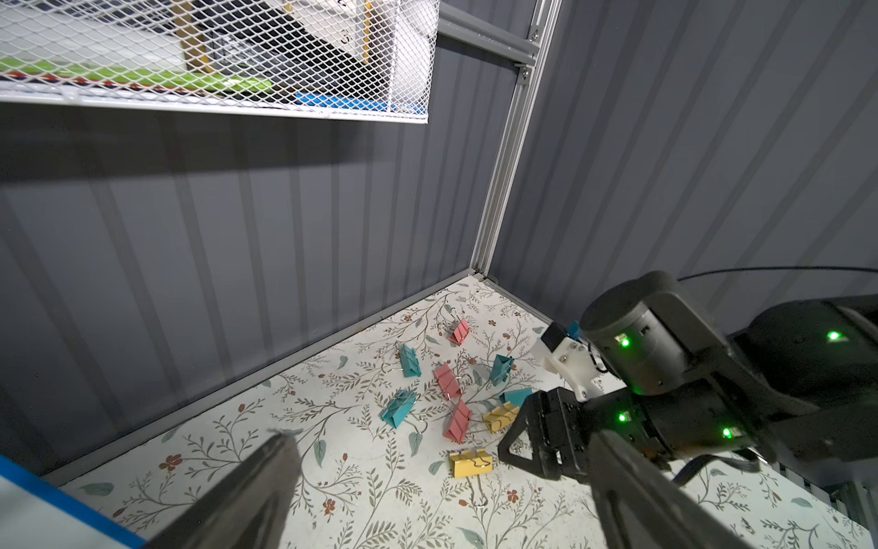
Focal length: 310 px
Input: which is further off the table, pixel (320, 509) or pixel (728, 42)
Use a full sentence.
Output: The one that's higher is pixel (728, 42).
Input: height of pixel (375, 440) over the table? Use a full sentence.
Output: Relative to the table, the height of pixel (375, 440) is 0mm.
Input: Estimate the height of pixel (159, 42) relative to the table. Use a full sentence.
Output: Measured up from the table, pixel (159, 42) is at 373mm.
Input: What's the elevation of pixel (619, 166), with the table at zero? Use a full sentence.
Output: Relative to the table, the height of pixel (619, 166) is 302mm.
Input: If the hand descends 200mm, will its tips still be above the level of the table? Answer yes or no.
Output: yes
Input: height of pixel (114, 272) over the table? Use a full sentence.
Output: Pixel (114, 272) is 180mm above the table.
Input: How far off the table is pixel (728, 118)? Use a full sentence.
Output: Relative to the table, the height of pixel (728, 118) is 404mm.
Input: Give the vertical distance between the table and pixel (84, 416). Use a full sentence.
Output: Relative to the table, the height of pixel (84, 416) is 28mm.
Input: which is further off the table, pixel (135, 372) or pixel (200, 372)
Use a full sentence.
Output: Of pixel (135, 372) and pixel (200, 372), pixel (135, 372) is higher.
